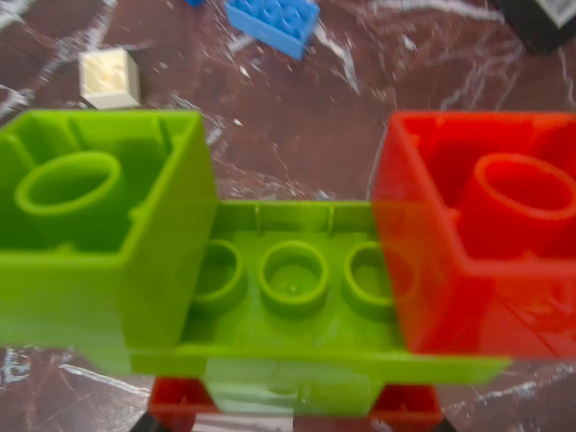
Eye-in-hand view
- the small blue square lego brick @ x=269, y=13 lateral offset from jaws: left by 1.8 centimetres
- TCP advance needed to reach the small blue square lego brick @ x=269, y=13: 20.4 centimetres
